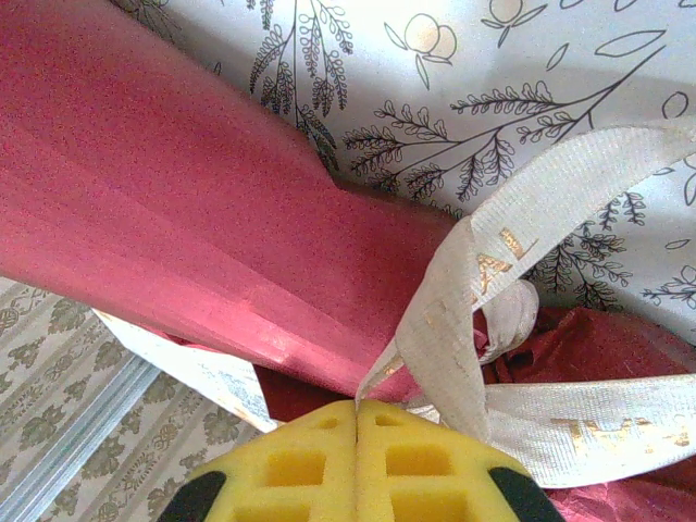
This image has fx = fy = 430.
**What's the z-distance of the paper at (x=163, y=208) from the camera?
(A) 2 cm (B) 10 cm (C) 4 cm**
(B)

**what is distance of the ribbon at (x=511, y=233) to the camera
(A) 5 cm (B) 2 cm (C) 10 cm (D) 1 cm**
(C)

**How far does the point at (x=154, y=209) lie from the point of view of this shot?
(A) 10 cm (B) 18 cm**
(A)

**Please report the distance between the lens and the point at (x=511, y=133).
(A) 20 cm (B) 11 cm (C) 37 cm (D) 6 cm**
(B)

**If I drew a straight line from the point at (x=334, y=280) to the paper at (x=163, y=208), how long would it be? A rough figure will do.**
4 cm.

